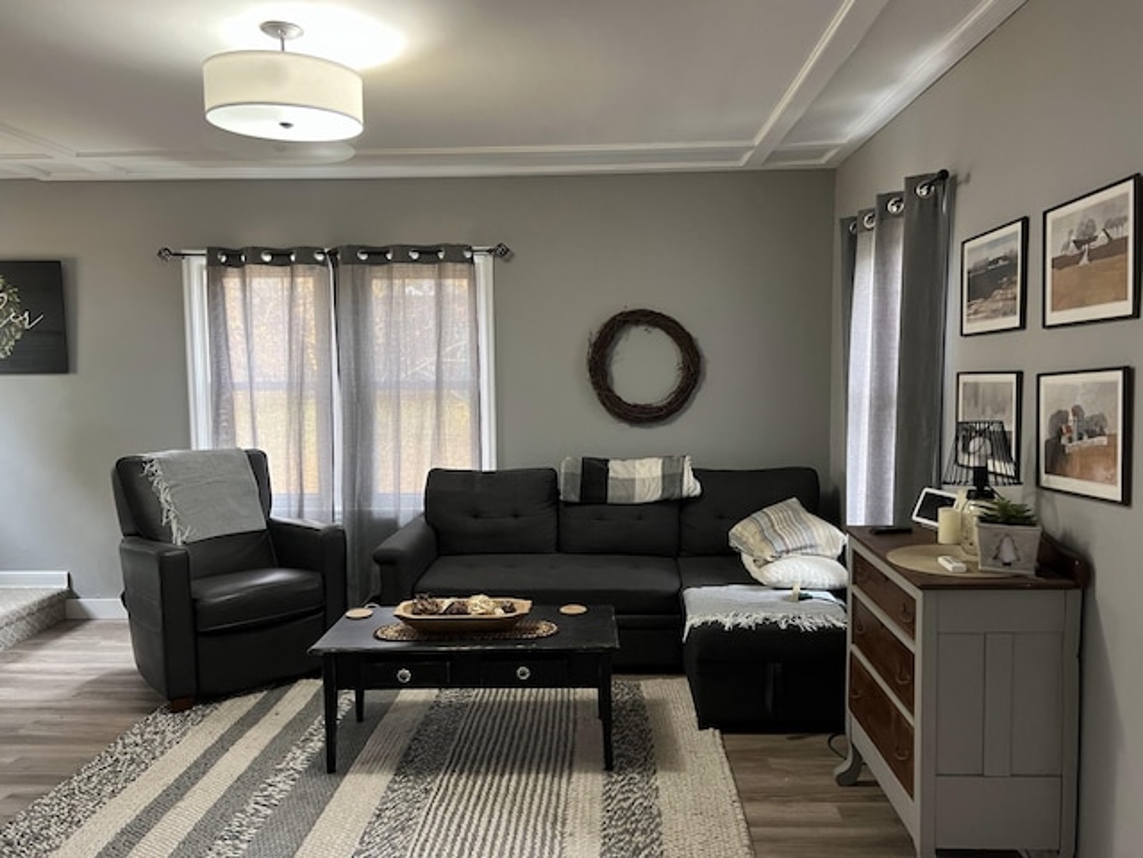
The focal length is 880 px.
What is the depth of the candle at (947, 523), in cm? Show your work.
Edge pixels: (950, 507), (948, 544)
Physical size ~ 11.2 cm
Apparent size = sqrt((950 - 948)**2 + (544 - 507)**2) = 37 px
Distance = focal length * physical size / apparent size = 880 * 11.2 / 37 = 266.4 cm
